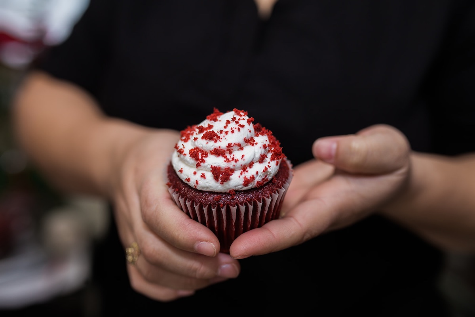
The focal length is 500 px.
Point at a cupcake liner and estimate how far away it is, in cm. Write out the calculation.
Location: (233, 214)
Edge pixels: (190, 217), (280, 207)
Size in the image = sqrt((280 - 190)^2 + (217 - 207)^2) = 91 px
Actual size ≈ 5.3 cm
Distance = focal length * actual size / size in the image = 500 * 5.3 / 91 = 29.1 cm
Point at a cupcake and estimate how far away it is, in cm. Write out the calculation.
Location: (229, 174)
Edge pixels: (211, 114), (245, 231)
Size in the image = sqrt((245 - 211)^2 + (231 - 114)^2) = 122 px
Actual size ≈ 6.8 cm
Distance = focal length * actual size / size in the image = 500 * 6.8 / 122 = 27.9 cm
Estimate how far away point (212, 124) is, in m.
0.28
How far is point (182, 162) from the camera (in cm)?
28.4
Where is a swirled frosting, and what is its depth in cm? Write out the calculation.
Location: (226, 153)
Edge pixels: (172, 156), (282, 150)
Size in the image = sqrt((282 - 172)^2 + (156 - 150)^2) = 110 px
Actual size ≈ 6.0 cm
Distance = focal length * actual size / size in the image = 500 * 6.0 / 110 = 27.3 cm
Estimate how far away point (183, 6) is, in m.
0.36
